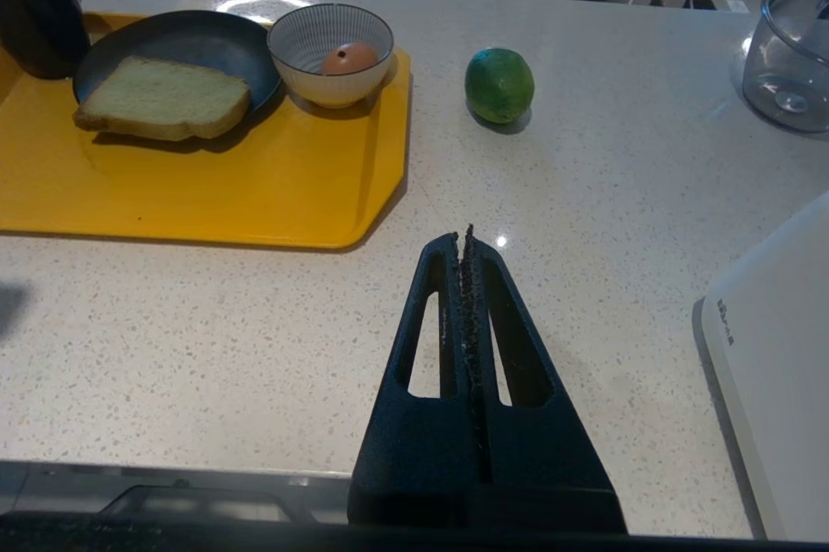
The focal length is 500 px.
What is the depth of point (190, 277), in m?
0.389
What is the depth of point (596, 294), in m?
0.400
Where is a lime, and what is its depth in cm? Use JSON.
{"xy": [498, 83], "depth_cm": 45.7}
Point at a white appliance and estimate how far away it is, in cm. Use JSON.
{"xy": [808, 346], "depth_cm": 27.0}
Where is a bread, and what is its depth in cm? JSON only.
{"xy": [163, 97], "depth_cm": 44.8}
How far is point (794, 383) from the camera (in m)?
0.278
